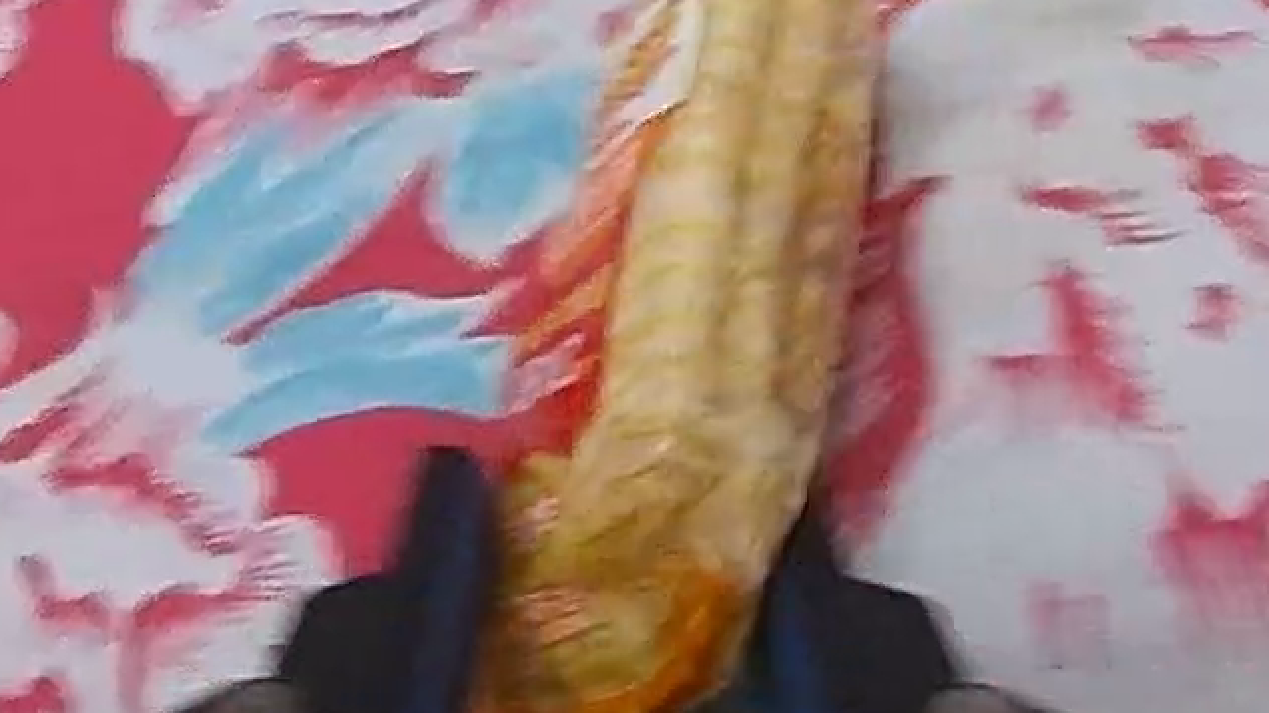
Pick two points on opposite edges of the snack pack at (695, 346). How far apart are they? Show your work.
Physical size ≈ 3.2 cm
Endpoints: (522, 320), (835, 368)
Size in pixels = √((835 - 522)² + (368 - 320)²) = 317 px
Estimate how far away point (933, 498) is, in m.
0.127
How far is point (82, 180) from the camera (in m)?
0.191
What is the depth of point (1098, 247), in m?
0.141
